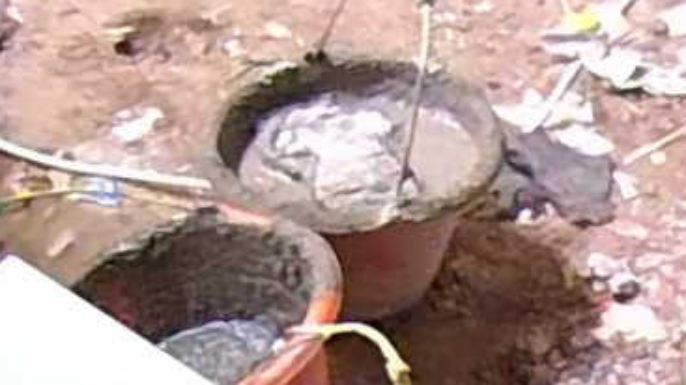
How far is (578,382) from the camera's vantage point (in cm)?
113.2

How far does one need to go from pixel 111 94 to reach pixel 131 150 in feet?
0.391

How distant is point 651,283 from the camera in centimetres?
123.4

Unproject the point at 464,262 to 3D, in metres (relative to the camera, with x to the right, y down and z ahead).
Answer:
(0.137, 0.079, 1.246)

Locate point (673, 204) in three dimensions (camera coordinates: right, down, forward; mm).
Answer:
(399, 14, 1330)

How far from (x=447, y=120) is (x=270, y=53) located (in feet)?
1.331

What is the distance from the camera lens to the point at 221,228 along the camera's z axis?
41.47 inches

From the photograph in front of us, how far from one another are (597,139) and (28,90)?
730 millimetres

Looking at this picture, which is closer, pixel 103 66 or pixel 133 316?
pixel 133 316

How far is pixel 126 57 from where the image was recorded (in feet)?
4.962

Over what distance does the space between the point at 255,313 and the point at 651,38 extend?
2.592 ft

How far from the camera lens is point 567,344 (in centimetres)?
117.4

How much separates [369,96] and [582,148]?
33.7 centimetres

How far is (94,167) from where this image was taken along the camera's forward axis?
1.313 m

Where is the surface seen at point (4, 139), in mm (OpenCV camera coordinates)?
(-425, -67, 1390)

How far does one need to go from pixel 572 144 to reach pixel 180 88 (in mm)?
512

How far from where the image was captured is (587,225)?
4.286 feet

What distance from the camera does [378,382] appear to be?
2.741ft

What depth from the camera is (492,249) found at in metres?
1.270
